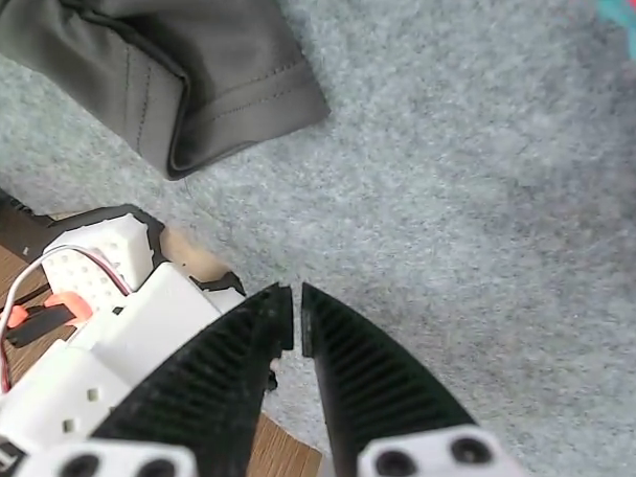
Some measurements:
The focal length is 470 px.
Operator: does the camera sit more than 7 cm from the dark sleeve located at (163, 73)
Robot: yes
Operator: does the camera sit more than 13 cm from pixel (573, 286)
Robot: yes
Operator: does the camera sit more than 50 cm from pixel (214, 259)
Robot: no
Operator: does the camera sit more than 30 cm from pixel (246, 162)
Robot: no
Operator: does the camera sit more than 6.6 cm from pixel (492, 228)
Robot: yes
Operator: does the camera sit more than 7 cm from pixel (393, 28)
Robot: yes
